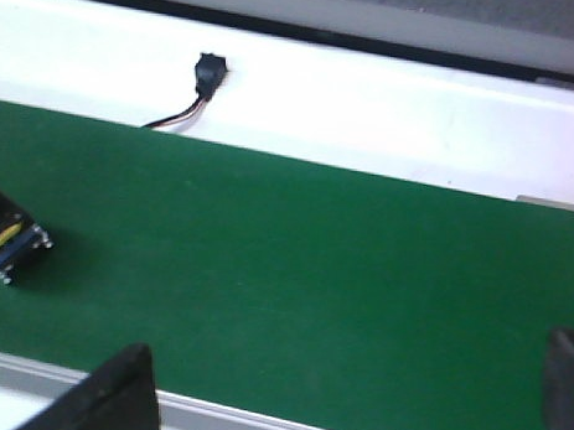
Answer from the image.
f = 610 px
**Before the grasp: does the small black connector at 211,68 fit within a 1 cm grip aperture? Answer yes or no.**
no

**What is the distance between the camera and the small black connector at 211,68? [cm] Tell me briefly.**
The estimated depth of the small black connector at 211,68 from the camera is 47.2 cm.

